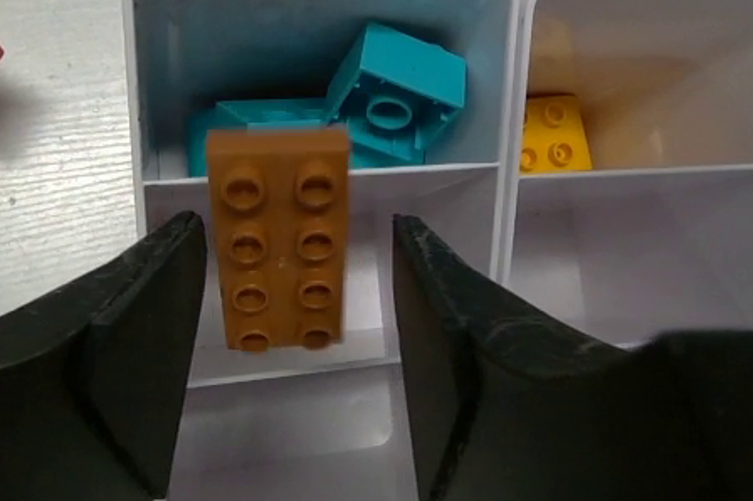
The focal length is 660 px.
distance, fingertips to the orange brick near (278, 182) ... 1.0 inches
